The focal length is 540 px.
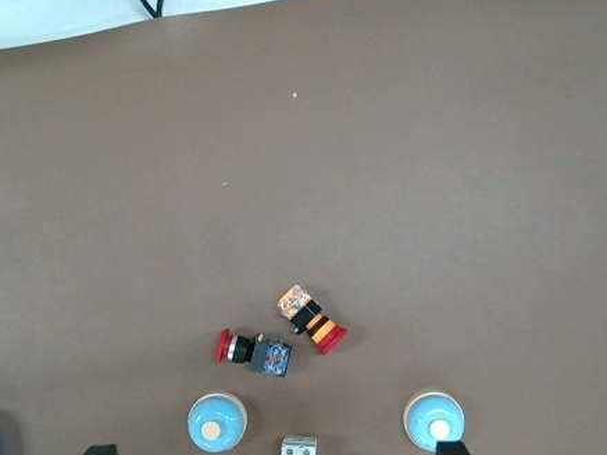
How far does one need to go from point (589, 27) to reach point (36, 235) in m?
0.673

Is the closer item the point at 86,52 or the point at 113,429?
the point at 113,429

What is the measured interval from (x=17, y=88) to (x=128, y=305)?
0.292 m

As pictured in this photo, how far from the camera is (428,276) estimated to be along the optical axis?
59.1 cm

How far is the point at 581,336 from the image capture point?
1.883 feet

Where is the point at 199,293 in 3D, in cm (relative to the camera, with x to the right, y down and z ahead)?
(-11.7, 7.5, 60.6)

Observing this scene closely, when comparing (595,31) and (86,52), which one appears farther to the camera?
(86,52)

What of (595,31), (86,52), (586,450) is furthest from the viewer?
(86,52)

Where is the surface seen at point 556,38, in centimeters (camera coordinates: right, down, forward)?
(28.4, -21.3, 60.8)

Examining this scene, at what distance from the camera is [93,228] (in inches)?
24.49

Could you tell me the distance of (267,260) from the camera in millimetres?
605

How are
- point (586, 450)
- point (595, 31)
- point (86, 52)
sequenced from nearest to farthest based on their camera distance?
1. point (586, 450)
2. point (595, 31)
3. point (86, 52)

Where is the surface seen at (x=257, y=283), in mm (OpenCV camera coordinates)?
(-51, 64, 603)

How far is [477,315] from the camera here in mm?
584

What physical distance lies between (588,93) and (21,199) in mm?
658

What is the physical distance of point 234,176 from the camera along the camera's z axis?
617 mm

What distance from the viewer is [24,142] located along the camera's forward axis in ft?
2.094

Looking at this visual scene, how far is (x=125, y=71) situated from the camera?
25.14 inches

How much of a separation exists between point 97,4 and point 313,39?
25.9 centimetres

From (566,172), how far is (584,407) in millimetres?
258

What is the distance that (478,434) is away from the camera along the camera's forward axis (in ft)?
1.873

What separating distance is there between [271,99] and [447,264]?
10.74 inches
